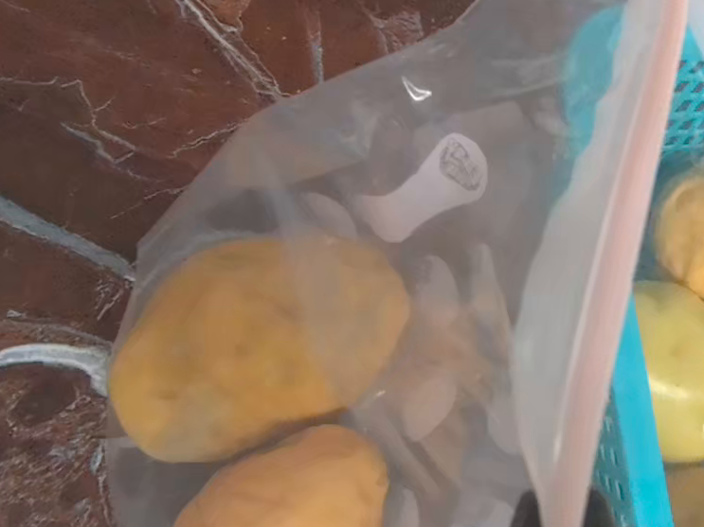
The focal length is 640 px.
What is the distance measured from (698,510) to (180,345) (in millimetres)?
190

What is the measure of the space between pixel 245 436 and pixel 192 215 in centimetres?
8.4

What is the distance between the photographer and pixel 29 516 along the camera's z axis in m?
0.263

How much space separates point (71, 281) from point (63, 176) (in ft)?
0.120

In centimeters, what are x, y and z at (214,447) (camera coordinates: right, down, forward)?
(-3.8, 5.2, 23.4)

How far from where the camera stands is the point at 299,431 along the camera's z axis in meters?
0.235

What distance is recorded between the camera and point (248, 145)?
0.281 meters

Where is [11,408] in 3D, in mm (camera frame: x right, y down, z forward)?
(-104, 41, 267)

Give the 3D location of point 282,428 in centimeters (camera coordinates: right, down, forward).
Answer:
(-1.8, 4.8, 23.4)

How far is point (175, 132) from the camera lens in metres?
0.285

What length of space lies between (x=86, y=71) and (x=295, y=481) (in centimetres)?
17.0

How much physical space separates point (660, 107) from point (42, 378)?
0.239 meters

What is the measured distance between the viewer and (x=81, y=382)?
0.887 feet

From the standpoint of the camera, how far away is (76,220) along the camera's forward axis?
0.909 ft

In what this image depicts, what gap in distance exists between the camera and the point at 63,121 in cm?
28.1

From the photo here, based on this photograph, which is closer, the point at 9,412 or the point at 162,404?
the point at 162,404

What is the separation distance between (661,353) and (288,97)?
18.8cm

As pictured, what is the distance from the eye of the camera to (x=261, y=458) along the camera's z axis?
0.732ft

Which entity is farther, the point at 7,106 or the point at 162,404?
the point at 7,106

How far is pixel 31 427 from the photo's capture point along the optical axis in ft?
0.875
